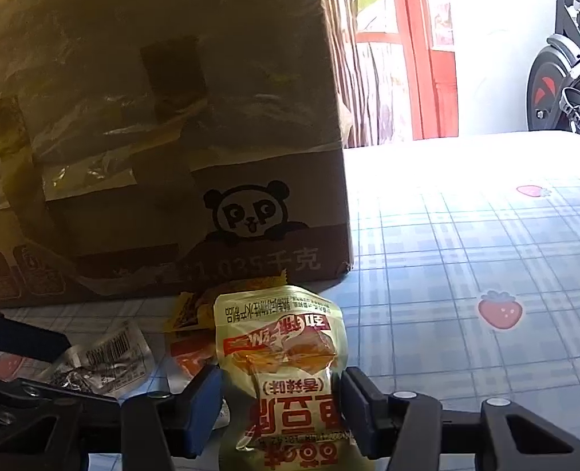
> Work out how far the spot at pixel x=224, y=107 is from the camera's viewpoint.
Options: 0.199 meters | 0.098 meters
0.199 meters
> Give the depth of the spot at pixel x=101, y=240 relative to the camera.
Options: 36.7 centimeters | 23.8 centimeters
23.8 centimeters
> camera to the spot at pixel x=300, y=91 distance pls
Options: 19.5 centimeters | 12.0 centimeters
19.5 centimeters
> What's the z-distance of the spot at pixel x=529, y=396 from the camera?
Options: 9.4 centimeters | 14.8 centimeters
14.8 centimeters
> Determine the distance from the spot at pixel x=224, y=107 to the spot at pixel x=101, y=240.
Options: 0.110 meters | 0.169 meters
0.110 meters
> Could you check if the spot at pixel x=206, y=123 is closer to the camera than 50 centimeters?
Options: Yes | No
Yes
